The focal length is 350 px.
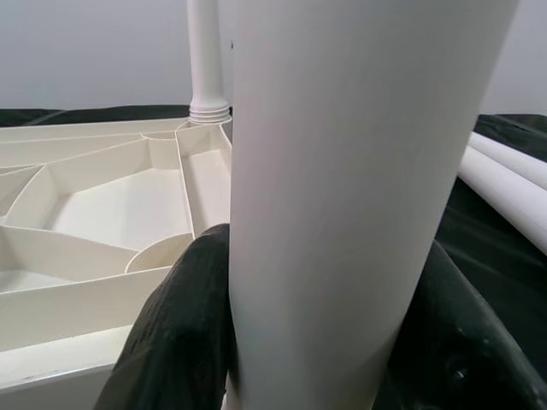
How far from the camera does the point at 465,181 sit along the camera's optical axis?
399 millimetres

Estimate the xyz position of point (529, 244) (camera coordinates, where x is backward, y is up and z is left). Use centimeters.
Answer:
(-31.2, -4.1, -23.4)

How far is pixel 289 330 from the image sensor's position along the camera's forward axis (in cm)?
5.8

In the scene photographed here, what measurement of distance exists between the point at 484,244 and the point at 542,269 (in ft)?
0.15

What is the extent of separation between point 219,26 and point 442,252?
1.260 ft

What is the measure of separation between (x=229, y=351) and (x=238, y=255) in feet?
0.07

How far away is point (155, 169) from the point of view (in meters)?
0.37

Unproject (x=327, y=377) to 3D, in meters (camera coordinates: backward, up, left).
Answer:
(-0.060, -0.031, -0.010)

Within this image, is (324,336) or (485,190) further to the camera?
(485,190)

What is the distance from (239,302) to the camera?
0.06 m

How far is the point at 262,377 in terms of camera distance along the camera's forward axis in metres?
0.06

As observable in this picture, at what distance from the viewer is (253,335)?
0.204 ft

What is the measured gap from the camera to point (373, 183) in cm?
5.2

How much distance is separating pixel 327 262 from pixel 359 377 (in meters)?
0.03

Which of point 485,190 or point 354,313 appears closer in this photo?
point 354,313

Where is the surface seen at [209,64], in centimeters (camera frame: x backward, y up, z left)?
(-38.4, 15.0, 6.9)

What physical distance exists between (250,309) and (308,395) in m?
0.02

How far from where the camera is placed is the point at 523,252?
30.2cm

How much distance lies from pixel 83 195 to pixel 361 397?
31.6 centimetres

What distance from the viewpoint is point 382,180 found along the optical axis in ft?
0.17
